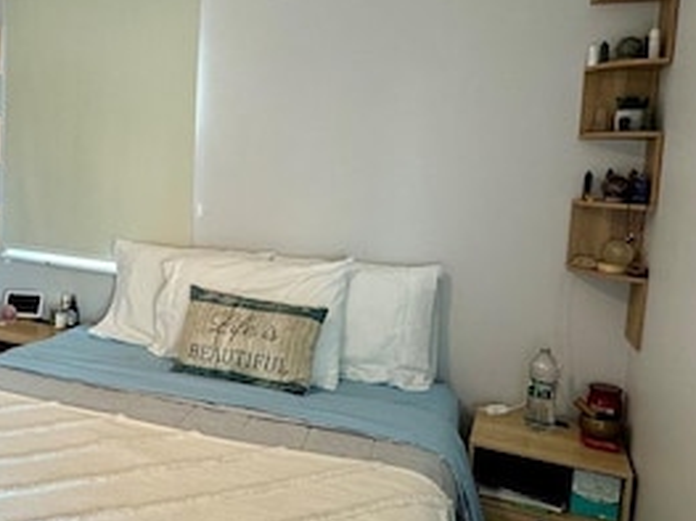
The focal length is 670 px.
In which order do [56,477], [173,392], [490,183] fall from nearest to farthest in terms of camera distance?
1. [56,477]
2. [173,392]
3. [490,183]

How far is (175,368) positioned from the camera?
2255mm

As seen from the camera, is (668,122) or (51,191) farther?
(51,191)

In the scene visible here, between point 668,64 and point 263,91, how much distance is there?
4.26 feet

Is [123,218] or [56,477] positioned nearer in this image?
[56,477]

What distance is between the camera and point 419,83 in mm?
2496

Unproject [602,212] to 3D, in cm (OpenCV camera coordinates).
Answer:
(78, -17, 245)

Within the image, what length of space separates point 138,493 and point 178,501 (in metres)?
0.09

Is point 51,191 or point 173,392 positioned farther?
point 51,191

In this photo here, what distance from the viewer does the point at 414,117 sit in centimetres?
251

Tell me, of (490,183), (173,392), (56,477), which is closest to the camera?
(56,477)

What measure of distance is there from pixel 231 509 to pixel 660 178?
157 cm

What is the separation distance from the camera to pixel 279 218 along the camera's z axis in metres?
2.66

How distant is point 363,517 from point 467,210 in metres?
1.31

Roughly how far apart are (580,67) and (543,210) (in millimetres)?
478

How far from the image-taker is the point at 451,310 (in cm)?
258

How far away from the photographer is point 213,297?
233 centimetres

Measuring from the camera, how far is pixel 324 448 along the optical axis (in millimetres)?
1844

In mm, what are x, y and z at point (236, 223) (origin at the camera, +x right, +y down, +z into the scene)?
(-469, -153, 2685)

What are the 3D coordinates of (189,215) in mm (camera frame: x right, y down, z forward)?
(-675, -189, 2714)

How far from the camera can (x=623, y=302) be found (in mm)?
2484

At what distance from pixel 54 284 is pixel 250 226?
101cm

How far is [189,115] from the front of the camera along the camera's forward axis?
2.65 metres
